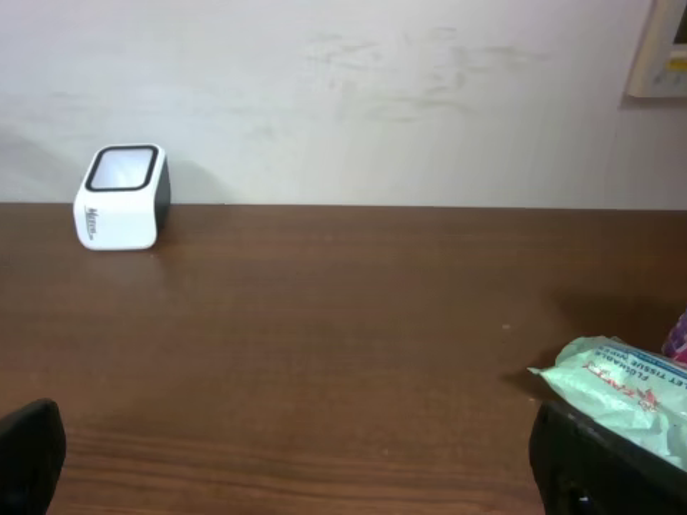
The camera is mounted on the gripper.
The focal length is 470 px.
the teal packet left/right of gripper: Right.
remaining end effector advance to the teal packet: 141 mm.
